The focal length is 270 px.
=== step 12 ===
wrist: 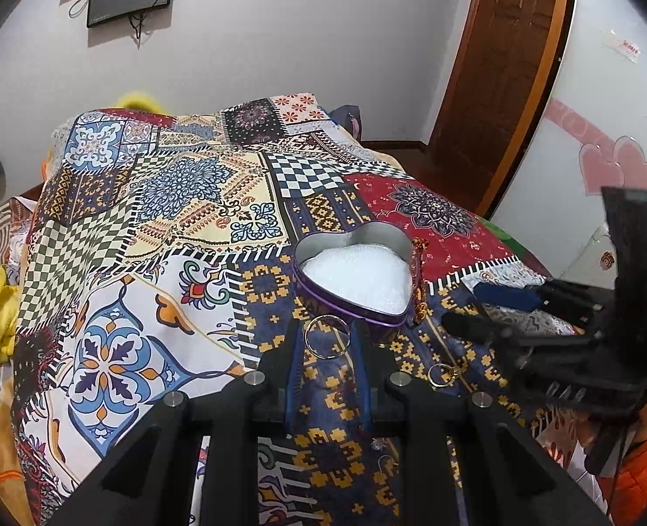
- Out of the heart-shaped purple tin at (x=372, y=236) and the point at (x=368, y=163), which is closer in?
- The heart-shaped purple tin at (x=372, y=236).
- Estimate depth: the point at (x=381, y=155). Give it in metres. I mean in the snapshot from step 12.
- 0.573 m.
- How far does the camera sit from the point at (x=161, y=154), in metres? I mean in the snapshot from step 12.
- 0.429 m.
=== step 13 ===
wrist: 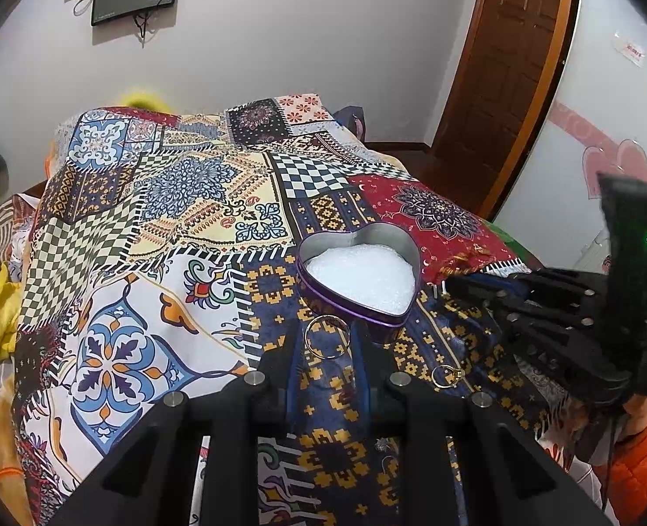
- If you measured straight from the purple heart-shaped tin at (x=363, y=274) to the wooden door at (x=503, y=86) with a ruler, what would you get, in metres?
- 1.882 m.
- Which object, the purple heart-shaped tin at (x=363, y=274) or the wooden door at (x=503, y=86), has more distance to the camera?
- The wooden door.
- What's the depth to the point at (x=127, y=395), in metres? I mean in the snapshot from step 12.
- 0.113 m.
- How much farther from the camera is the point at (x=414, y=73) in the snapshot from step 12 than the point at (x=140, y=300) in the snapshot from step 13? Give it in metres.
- 1.314 m.
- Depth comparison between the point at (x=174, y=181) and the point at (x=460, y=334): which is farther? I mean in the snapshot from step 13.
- The point at (x=174, y=181).
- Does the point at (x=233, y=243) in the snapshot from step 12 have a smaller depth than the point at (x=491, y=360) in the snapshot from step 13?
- No.
